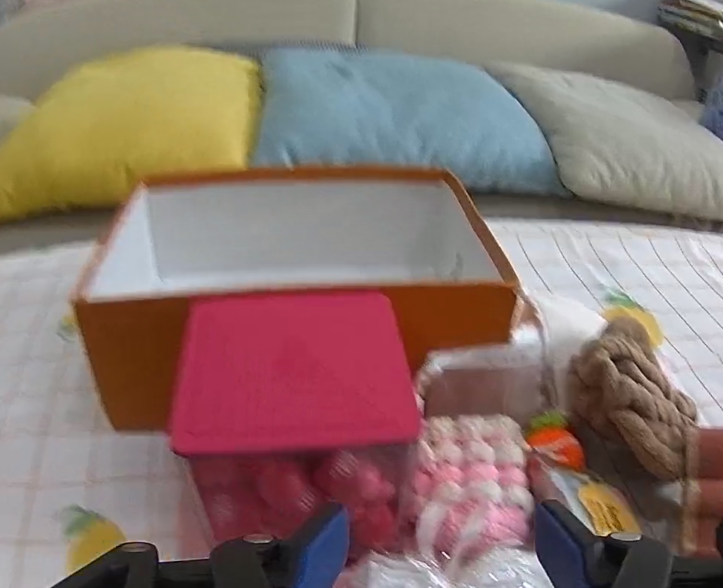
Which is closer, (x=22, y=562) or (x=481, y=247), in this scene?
(x=22, y=562)

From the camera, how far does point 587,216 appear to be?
2.581 feet

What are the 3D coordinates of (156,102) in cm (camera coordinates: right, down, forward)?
(-28.6, -26.9, 71.3)

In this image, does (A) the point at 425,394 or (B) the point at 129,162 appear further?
(B) the point at 129,162

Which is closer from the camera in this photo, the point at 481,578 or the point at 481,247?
the point at 481,578

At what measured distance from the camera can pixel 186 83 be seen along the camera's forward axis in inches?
30.38

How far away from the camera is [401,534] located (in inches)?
12.02

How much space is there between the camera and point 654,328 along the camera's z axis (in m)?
0.537

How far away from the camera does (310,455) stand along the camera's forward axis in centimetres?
26.2

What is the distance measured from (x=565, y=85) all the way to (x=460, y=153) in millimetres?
356

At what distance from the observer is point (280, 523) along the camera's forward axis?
28.3 cm

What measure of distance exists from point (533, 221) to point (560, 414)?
0.404 m

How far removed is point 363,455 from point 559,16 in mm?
1427

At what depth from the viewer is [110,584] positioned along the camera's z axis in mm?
81

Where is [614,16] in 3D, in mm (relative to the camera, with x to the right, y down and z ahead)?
(678, -827, 1357)

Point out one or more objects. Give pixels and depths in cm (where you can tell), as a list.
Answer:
- orange box (129, 361): 35.4 cm
- red-lidded clear case (296, 404)

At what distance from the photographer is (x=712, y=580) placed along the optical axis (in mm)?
73

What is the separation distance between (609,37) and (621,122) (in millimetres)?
754
